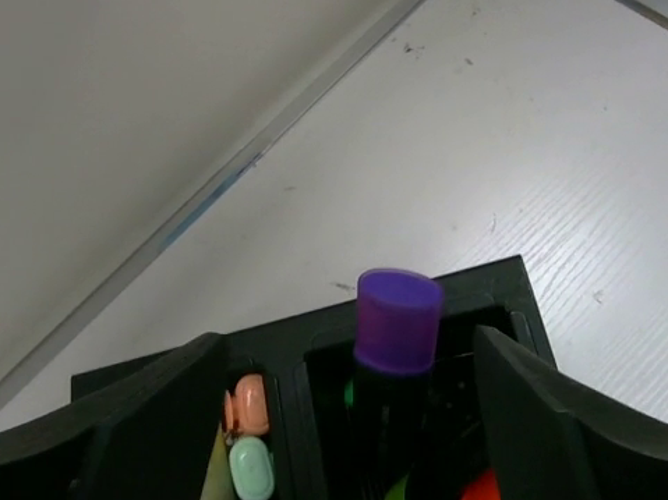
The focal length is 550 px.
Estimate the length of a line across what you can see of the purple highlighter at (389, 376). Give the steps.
Physical size ≈ 2.4 cm
Endpoints: (355, 374), (428, 379)
Apparent size = √((428 - 355)² + (379 - 374)²) = 73 px
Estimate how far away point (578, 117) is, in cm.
34.4
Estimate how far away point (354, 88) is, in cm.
39.2
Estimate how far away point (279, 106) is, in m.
0.406
